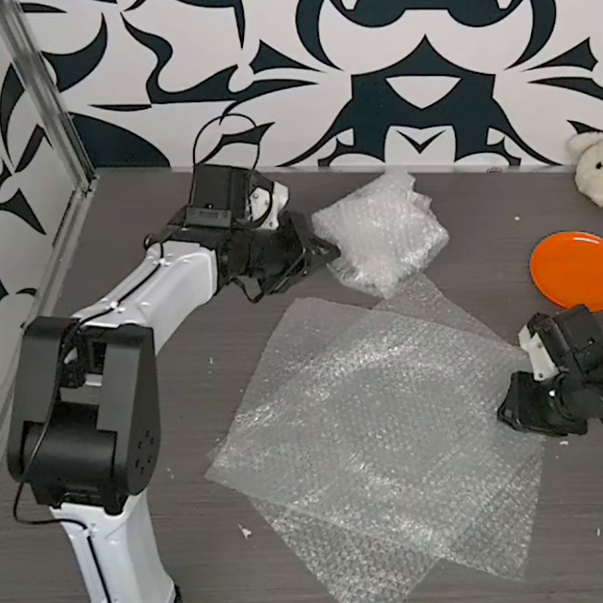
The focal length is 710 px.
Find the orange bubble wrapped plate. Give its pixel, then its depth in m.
(581, 271), 1.088 m
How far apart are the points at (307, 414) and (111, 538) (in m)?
0.394
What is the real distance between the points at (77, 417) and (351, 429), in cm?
45.2
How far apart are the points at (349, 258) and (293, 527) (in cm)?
39.2
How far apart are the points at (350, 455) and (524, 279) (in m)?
0.378
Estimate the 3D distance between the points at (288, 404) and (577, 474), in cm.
37.9
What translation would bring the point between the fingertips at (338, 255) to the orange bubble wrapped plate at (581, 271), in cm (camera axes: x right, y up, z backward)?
36.3, -2.7, -14.4
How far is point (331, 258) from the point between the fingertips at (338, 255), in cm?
2.6
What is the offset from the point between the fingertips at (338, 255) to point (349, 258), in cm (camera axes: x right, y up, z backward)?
0.7, -0.7, -13.2
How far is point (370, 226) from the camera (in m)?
0.930
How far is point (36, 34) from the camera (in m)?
1.059
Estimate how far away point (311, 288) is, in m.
0.905
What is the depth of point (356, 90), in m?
1.149
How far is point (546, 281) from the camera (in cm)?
107.4
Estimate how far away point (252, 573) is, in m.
0.840
